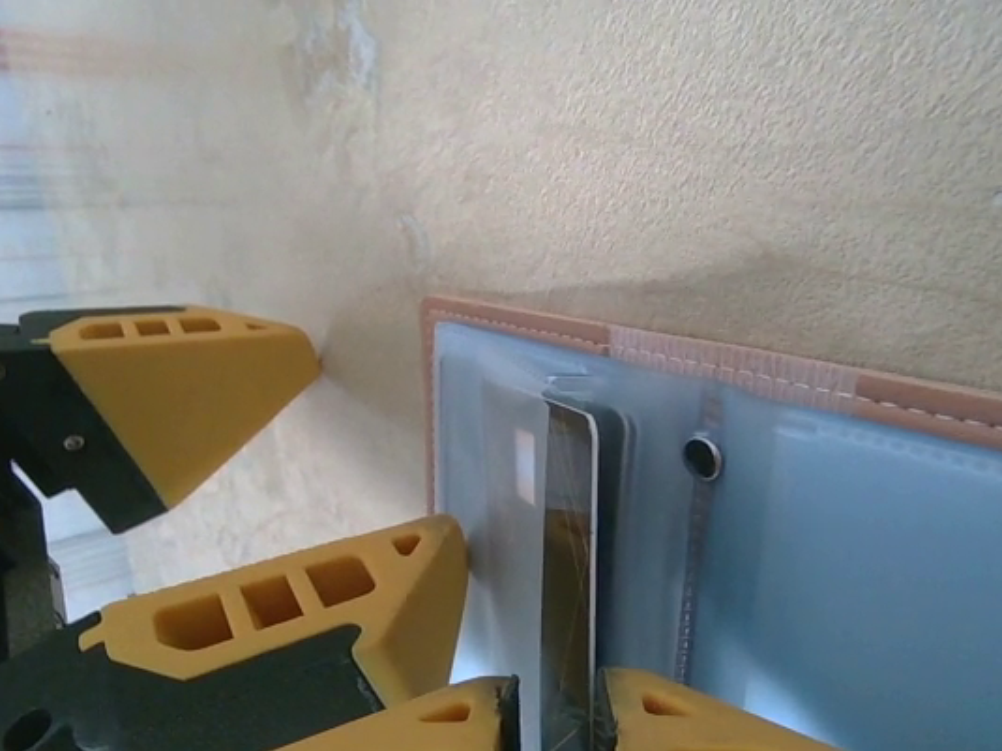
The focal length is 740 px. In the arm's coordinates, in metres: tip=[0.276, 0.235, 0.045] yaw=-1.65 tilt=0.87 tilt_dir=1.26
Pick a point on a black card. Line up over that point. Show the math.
Black card: pixel (572, 538)
Spot straight below the gripper: (718, 619)
Gap right in the image ~ -0.019 m
Gap up in the image ~ 0.012 m
Image right, in the arm's axes = (cos(yaw), sin(yaw)) = (cos(-1.65), sin(-1.65)) = (-0.079, -0.997)
Image up, in the arm's axes = (-sin(yaw), cos(yaw)) = (0.997, -0.079)
Move = gap right * image right + gap up * image up = -0.019 * (-0.079, -0.997) + 0.012 * (0.997, -0.079) = (0.013, 0.018) m
Goal = tip + move = (0.276, 0.235) + (0.013, 0.018) = (0.289, 0.253) m
Length of the move = sqrt(0.013**2 + 0.018**2) = 0.022 m
Lined up already (within 0.02 m)? 0.022 >= 0.02, so no
